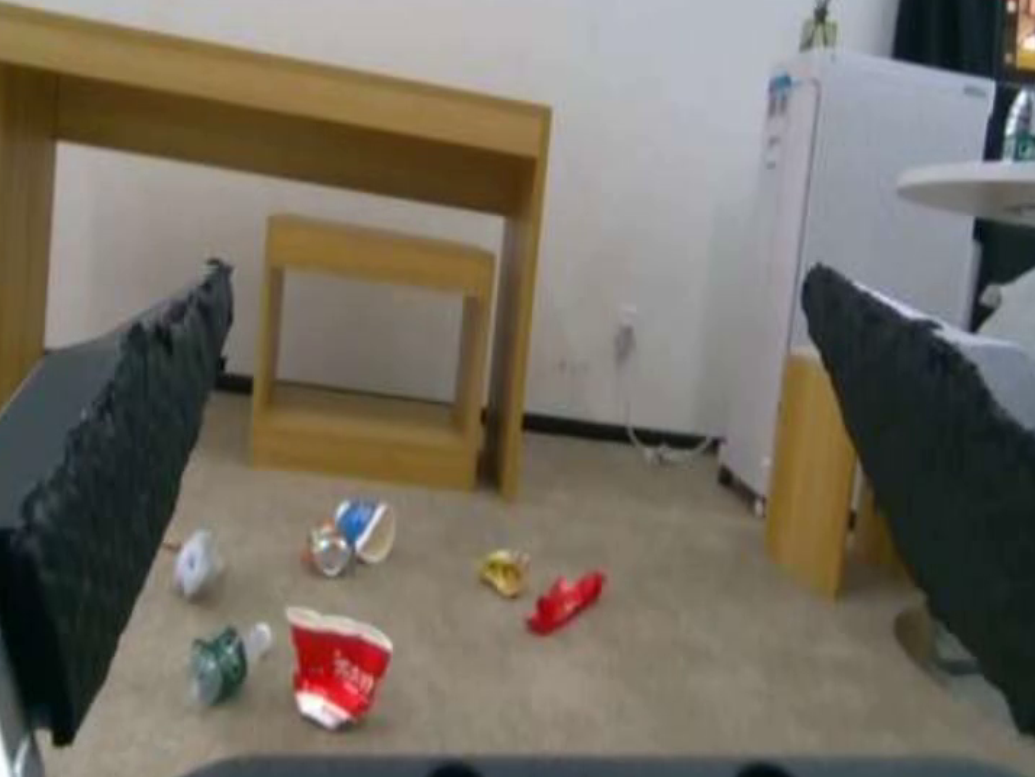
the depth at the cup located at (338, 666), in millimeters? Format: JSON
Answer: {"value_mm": 946}
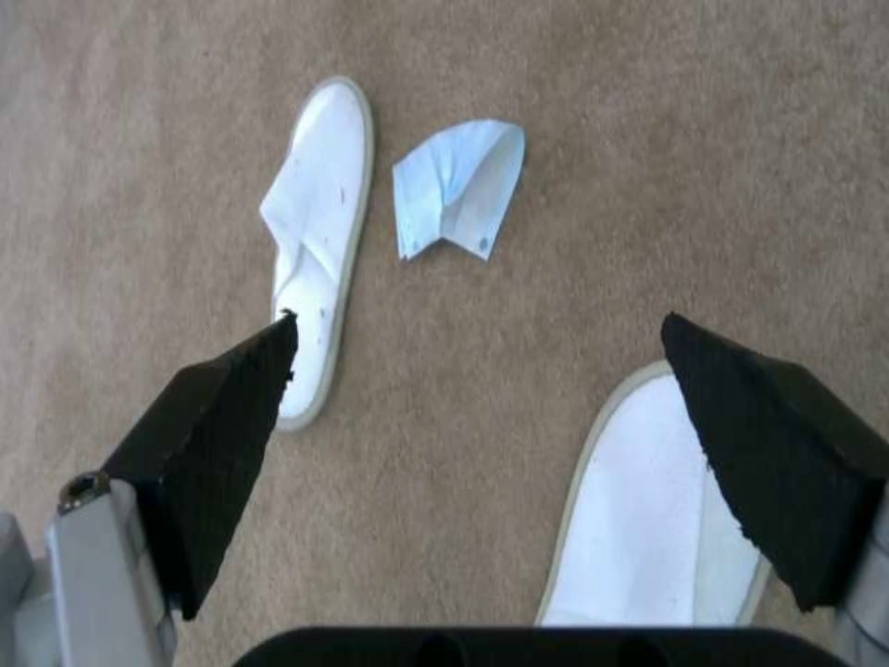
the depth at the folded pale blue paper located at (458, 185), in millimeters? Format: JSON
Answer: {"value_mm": 368}
